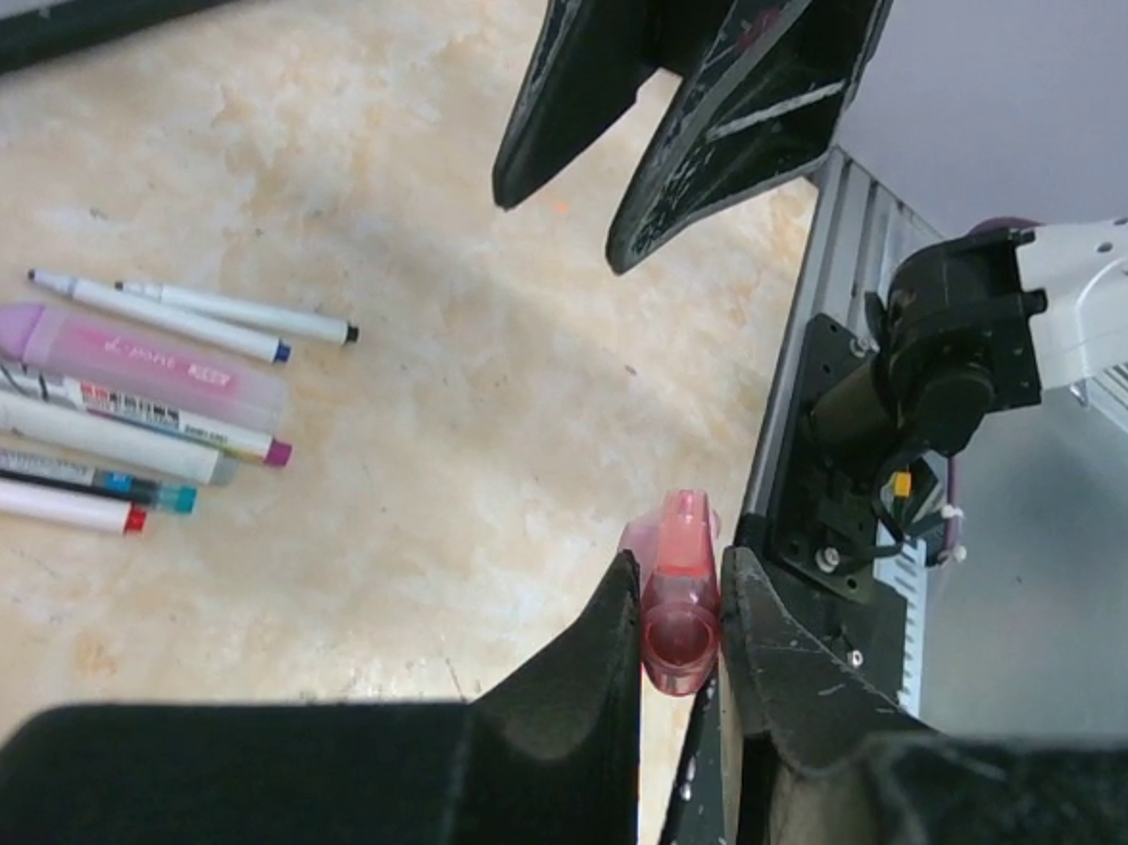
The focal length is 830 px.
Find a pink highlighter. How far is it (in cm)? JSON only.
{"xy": [49, 337], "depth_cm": 27.0}
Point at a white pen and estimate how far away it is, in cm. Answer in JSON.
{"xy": [252, 344], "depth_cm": 31.7}
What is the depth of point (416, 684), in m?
0.303
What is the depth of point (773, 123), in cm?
21.7
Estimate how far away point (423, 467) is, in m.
0.345
